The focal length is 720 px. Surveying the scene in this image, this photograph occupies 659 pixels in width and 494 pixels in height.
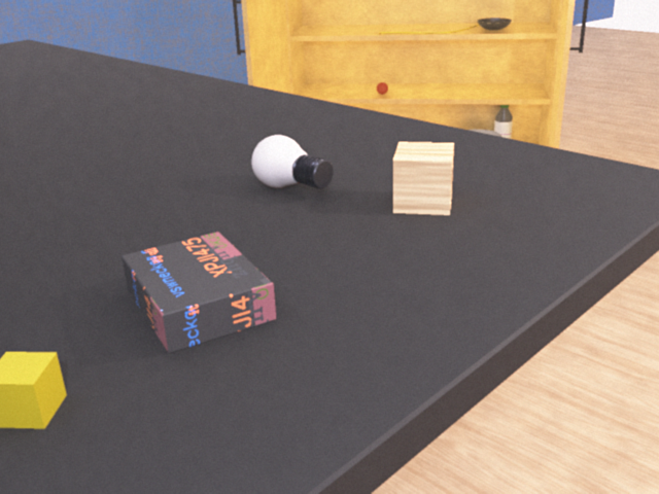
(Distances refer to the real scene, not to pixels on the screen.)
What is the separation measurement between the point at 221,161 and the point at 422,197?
237 millimetres

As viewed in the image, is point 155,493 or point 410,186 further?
point 410,186

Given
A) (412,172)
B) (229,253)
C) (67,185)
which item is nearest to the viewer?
(229,253)

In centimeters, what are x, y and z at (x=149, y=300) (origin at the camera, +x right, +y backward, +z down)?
(-10.6, -42.6, 3.1)

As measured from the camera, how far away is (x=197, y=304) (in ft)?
1.36

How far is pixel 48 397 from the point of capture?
0.36m

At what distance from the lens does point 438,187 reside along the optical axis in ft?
1.88

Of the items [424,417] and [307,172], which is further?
[307,172]

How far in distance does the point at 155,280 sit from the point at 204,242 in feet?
0.19

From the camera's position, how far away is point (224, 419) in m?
0.36

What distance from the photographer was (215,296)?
0.42 metres

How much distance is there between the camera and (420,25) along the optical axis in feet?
8.44

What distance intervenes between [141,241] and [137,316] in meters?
0.12

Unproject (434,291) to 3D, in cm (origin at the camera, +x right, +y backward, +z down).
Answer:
(6.8, -47.1, 2.9)

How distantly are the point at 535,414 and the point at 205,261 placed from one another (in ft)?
3.38

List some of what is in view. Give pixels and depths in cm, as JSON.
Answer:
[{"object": "bulb", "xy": [288, 165], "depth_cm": 61.5}, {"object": "block", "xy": [422, 178], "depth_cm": 57.2}, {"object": "box", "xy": [198, 290], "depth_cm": 42.8}, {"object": "cube", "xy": [24, 390], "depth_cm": 35.0}]

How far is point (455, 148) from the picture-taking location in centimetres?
73.1

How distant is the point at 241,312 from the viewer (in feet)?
1.41
